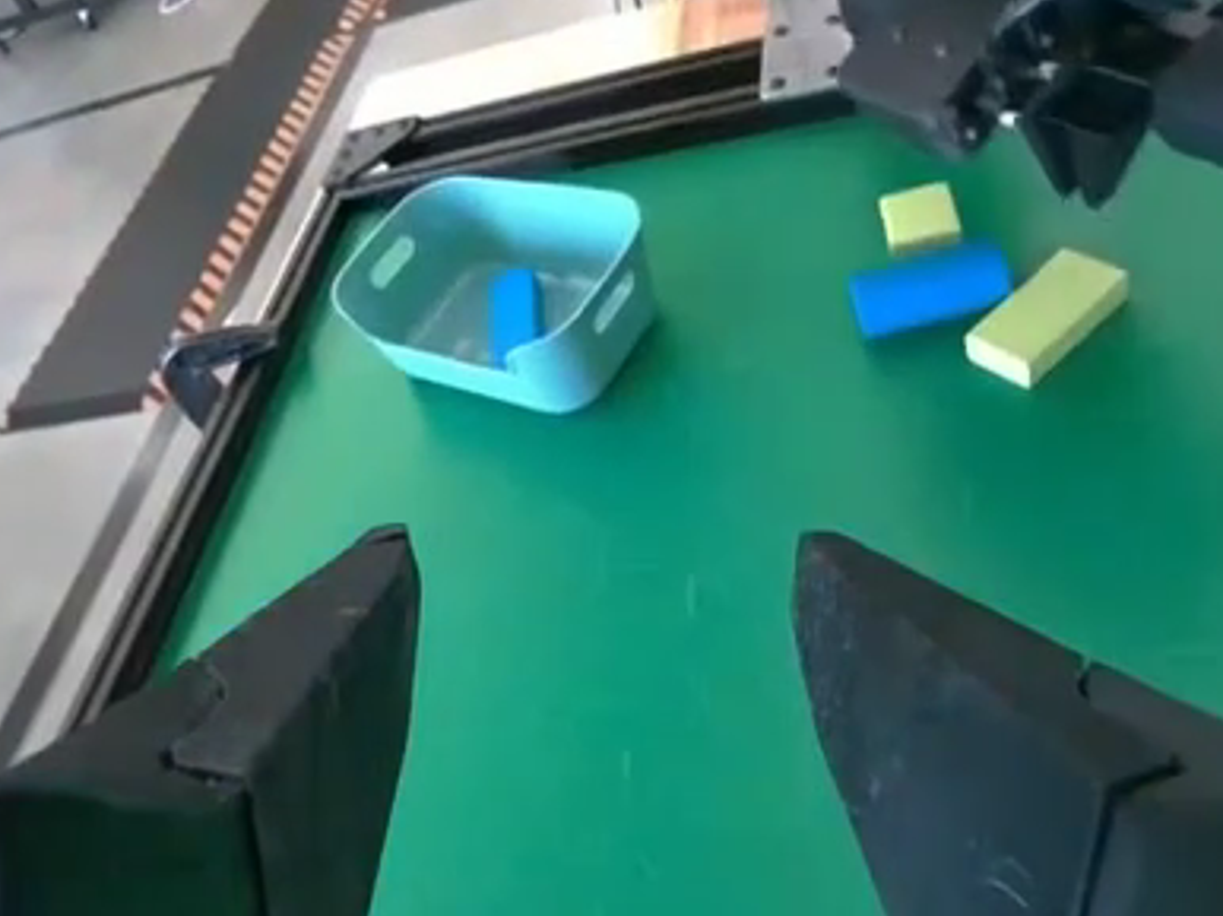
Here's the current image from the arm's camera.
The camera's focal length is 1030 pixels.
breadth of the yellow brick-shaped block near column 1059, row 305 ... 3.2 centimeters.
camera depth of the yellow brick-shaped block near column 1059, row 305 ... 41.4 centimeters.
